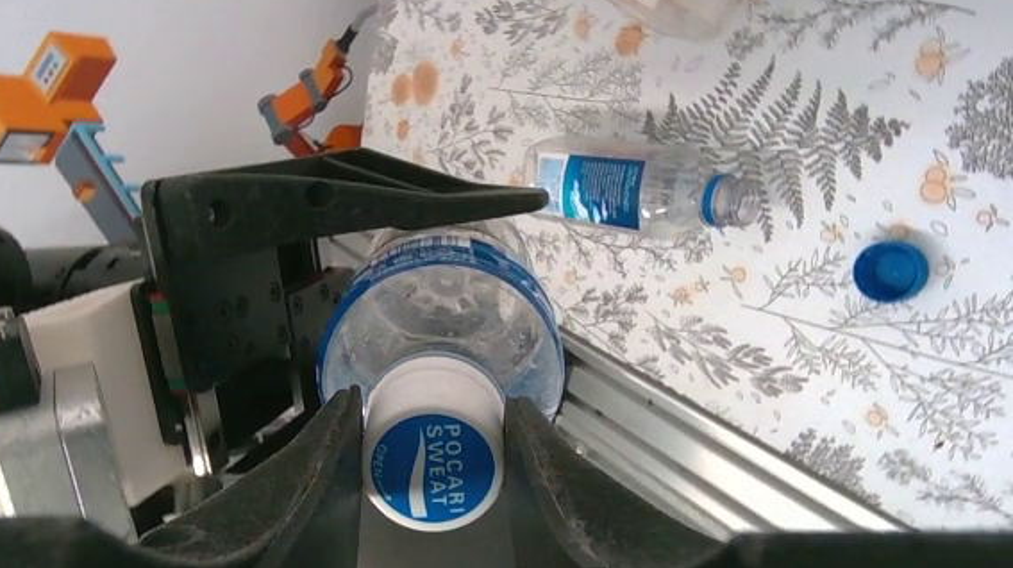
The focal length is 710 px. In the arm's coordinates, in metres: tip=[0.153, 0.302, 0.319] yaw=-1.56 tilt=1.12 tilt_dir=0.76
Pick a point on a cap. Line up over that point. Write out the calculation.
Cap: at (435, 465)
Going straight down, the gripper lands at: (977, 303)
Error right in the image ~ 0.013 m (measured parallel to the ground, though from here the point appears left of the landing spot)
Error up in the image ~ -0.007 m
Image right, in the arm's axes = (cos(yaw), sin(yaw)) = (cos(-1.56), sin(-1.56)) = (0.011, -1.000)
Image up, in the arm's axes = (-sin(yaw), cos(yaw)) = (1.000, 0.011)
Move = error right * image right + error up * image up = 0.013 * (0.011, -1.000) + (-0.007) * (1.000, 0.011) = (-0.007, -0.013) m
Target = tip + move = (0.153, 0.302) + (-0.007, -0.013) = (0.146, 0.289) m
Length of the move = sqrt((-0.007)**2 + (-0.013)**2) = 0.015 m
Lined up to begin with (within 0.02 m)? 0.015 < 0.02, so yes
